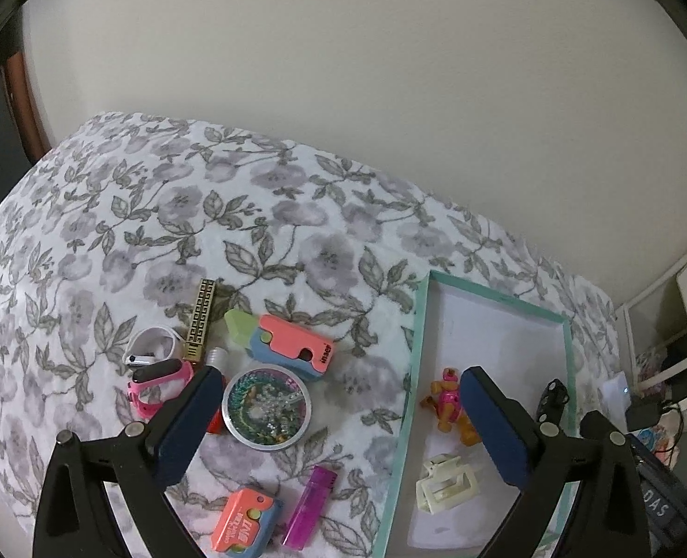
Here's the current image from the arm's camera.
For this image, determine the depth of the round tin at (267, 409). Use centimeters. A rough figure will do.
20

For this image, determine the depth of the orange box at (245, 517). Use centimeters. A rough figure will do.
15

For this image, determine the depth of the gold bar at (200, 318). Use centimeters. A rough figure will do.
23

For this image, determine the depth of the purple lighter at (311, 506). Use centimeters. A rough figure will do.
18

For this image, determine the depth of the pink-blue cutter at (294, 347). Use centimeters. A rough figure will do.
23

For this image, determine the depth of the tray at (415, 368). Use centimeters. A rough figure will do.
24

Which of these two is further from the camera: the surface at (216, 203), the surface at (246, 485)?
surface at (216, 203)

